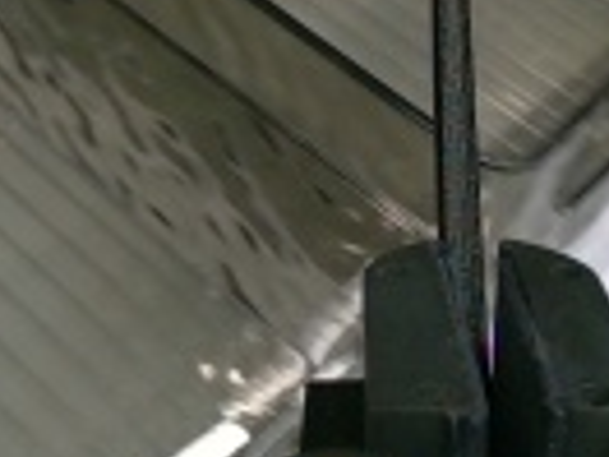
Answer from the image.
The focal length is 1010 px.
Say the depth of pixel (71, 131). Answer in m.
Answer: Roughly 0.271 m.
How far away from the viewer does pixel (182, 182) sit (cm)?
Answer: Roughly 24.0 cm.
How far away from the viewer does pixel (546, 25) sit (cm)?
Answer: Roughly 32.8 cm.
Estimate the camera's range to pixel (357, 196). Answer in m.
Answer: Roughly 0.193 m.
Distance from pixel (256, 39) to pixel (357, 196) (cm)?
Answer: Roughly 4.9 cm.
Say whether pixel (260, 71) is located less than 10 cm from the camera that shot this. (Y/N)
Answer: N.
